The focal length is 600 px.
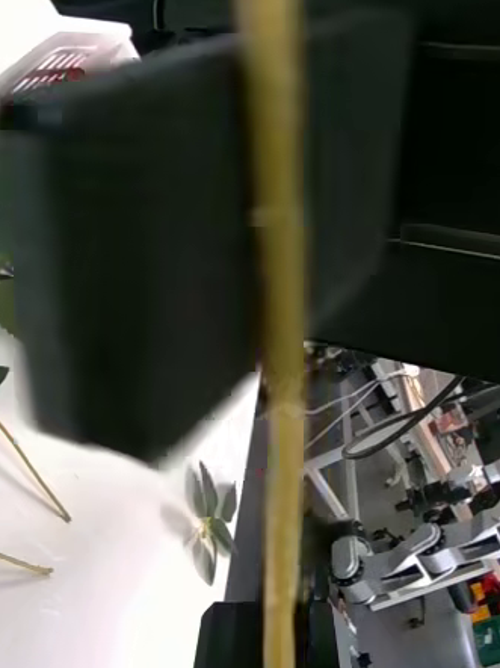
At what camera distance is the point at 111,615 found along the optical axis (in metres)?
0.443

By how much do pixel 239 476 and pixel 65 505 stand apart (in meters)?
0.320

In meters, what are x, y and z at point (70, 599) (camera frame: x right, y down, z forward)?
(-0.124, 0.184, 0.417)

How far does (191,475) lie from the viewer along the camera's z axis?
63.9cm

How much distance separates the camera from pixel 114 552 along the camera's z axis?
1.563 feet

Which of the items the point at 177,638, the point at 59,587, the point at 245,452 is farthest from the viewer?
the point at 245,452

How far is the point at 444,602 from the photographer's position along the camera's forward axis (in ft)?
15.241

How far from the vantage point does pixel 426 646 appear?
369.2cm

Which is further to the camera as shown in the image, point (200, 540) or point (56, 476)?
point (200, 540)

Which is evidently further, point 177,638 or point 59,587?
point 177,638

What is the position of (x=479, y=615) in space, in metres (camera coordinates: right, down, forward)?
(1.767, 2.173, 4.492)

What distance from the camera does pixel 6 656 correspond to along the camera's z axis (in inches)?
13.96

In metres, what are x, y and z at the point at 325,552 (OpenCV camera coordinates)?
(0.307, 0.887, 2.405)

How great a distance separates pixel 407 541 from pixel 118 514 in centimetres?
199.8

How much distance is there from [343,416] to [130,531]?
3.300 metres

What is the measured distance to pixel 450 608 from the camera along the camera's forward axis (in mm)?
4697

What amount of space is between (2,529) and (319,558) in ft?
7.042

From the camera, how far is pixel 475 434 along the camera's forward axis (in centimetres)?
298.3

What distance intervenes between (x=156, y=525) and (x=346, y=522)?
6.963ft

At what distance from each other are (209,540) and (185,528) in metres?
0.041

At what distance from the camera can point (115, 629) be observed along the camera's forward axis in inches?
17.37

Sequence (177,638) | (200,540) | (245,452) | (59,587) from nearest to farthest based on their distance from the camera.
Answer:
(59,587) → (177,638) → (200,540) → (245,452)
